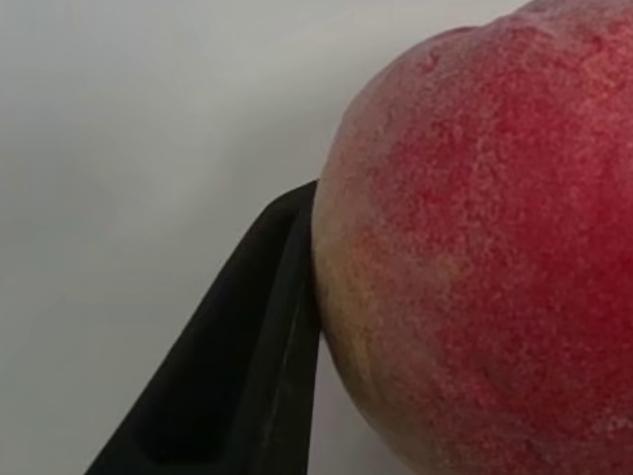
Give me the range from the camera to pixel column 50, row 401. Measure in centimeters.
That's 16.8 centimeters.

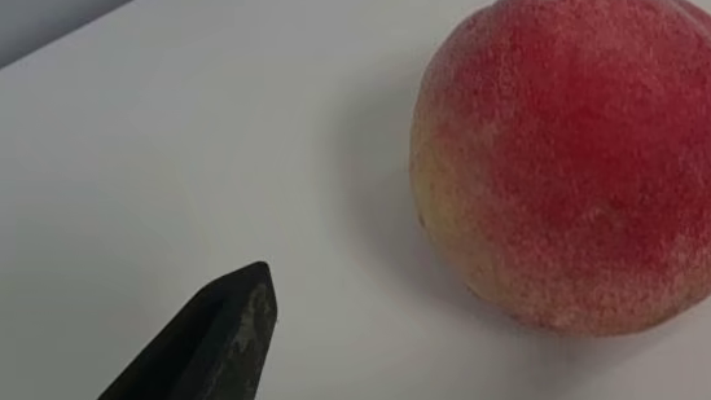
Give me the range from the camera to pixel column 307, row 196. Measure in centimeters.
That's 23.1 centimeters.

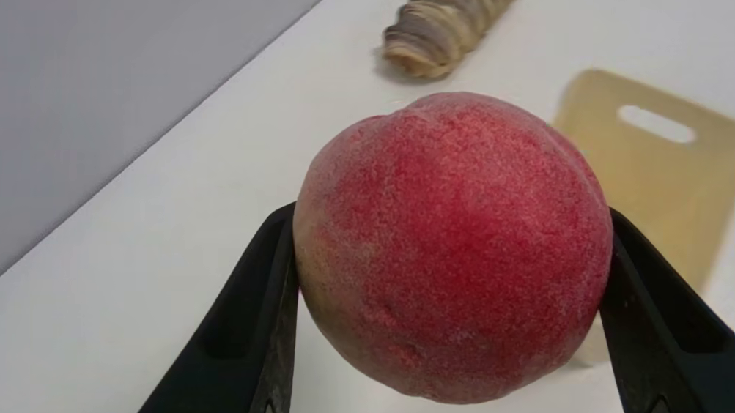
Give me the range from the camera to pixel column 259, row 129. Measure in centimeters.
That's 41.4 centimeters.

